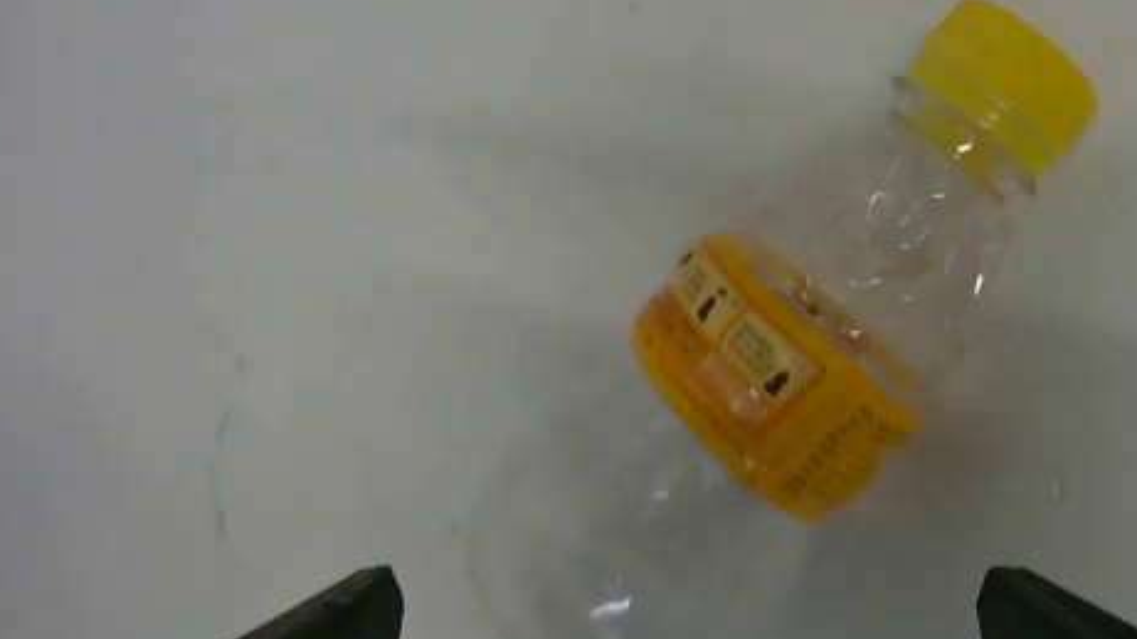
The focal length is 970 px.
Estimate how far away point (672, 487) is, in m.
0.238
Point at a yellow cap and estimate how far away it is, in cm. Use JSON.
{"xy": [1014, 87], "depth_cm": 16.6}
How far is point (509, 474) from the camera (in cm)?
25.9
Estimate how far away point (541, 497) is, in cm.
25.5
